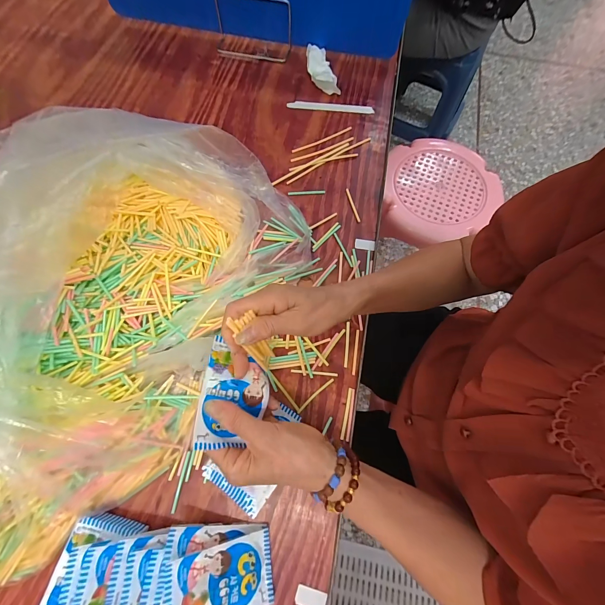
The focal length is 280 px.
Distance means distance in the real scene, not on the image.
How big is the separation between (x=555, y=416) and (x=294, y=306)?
0.215m

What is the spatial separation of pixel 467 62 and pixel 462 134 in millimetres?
461

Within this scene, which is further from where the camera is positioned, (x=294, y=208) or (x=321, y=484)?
(x=294, y=208)

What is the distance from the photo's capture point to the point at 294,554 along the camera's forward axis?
0.320m

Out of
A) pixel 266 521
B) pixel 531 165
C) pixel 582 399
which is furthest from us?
pixel 531 165

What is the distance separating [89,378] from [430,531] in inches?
16.06

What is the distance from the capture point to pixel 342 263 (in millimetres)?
434

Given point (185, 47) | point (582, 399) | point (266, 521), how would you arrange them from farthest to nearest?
point (185, 47), point (266, 521), point (582, 399)

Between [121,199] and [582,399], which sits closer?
[582,399]

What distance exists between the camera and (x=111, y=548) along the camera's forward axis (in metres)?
0.279

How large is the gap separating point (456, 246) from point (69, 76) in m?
0.769

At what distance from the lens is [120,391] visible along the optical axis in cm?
35.1

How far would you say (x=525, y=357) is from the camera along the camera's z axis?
0.750 feet

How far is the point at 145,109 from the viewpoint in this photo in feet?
1.715

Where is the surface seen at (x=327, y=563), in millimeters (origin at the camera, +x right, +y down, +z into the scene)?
(28, 290, 320)

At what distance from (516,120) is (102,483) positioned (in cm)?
196.6

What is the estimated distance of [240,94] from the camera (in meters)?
0.545

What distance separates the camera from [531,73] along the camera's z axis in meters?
1.489

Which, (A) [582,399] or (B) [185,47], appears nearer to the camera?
(A) [582,399]

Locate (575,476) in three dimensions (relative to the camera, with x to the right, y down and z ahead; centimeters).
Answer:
(18.0, 11.5, 19.2)

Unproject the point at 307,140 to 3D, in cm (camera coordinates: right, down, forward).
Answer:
(0.9, -29.7, 51.3)

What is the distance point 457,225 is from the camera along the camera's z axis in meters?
0.695

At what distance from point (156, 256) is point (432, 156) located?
28.85 inches
